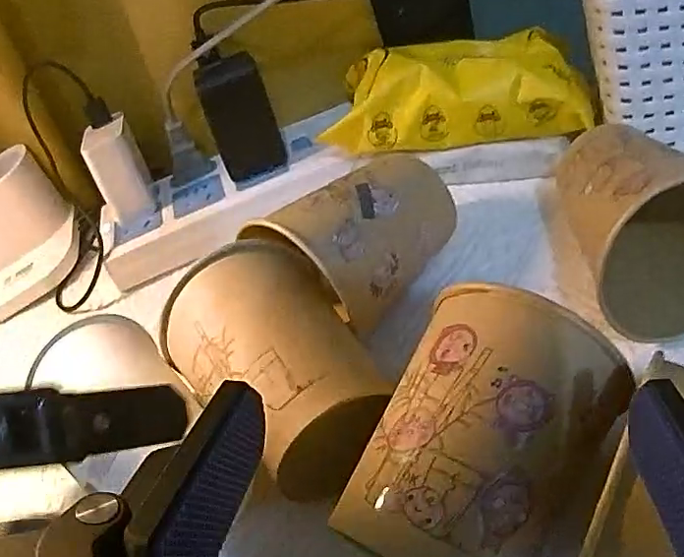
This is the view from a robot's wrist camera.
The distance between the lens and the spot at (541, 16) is 0.37m.
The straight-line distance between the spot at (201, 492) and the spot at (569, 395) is 0.10m.
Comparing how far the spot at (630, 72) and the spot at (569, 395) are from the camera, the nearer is the spot at (569, 395).
